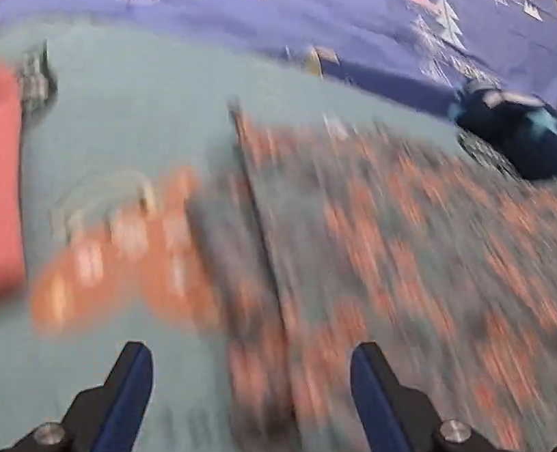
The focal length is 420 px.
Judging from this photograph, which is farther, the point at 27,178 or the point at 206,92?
the point at 206,92

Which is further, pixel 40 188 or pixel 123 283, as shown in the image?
pixel 40 188

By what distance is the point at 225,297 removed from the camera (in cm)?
20.3

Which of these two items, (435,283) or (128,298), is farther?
(435,283)

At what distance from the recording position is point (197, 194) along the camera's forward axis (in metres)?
0.258

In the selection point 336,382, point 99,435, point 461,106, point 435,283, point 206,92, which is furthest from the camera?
point 461,106

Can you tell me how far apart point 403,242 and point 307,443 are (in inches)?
5.87

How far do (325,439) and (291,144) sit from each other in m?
0.197

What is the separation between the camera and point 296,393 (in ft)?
0.522

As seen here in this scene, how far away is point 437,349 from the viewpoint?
20.2 centimetres

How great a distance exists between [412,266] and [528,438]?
0.412 ft

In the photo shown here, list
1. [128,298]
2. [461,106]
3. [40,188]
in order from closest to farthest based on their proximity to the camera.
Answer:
[128,298] → [40,188] → [461,106]

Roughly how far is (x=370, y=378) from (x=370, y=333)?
99 millimetres

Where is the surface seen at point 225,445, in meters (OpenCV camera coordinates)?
(-0.021, 0.091, 0.156)

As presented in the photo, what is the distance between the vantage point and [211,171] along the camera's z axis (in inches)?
11.60

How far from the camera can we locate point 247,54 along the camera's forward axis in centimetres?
45.0

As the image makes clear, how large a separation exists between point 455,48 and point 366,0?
0.814ft

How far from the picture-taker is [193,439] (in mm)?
157

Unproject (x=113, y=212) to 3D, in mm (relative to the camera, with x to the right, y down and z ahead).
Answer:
(-110, -10, 265)

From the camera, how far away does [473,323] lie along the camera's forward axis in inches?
8.94

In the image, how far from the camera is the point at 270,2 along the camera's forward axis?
27.04 inches

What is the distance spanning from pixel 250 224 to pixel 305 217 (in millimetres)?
33

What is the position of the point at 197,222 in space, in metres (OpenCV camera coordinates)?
(-0.047, -0.002, 0.242)
